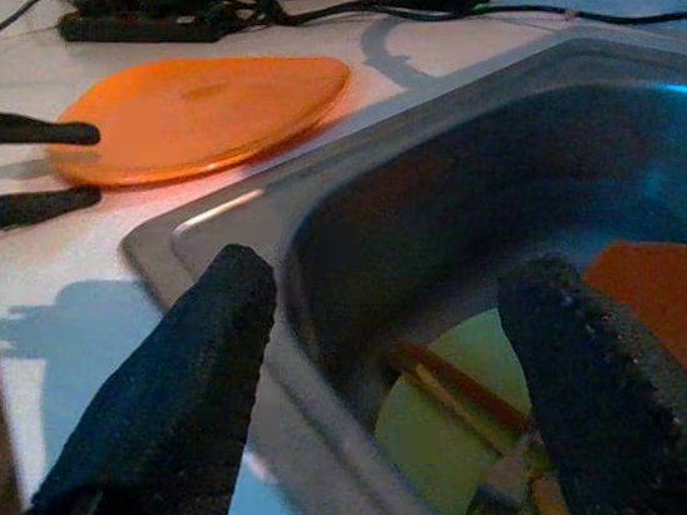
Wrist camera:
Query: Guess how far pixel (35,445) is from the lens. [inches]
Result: About 7.5 inches.
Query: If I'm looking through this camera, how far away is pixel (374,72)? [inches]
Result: About 17.9 inches.
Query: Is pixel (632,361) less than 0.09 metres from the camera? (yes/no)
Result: Yes.
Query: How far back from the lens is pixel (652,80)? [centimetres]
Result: About 39.0 centimetres.
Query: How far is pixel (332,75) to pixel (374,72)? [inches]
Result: About 2.6 inches.
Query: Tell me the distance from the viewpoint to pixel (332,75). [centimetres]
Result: About 40.3 centimetres.
